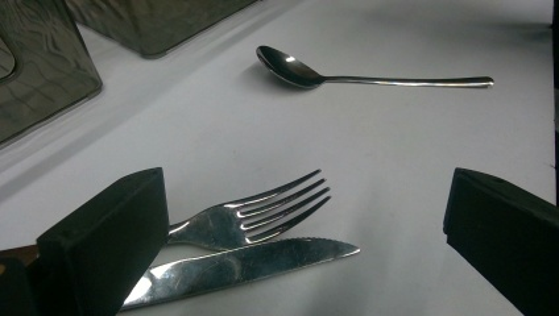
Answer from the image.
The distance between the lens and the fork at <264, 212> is 0.140 m.
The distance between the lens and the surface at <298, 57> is 0.228 m.
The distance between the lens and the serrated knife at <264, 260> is 0.125 m.
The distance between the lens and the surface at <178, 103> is 0.182 m.
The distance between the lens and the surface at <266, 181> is 0.153 m.
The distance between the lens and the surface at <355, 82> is 0.214 m.
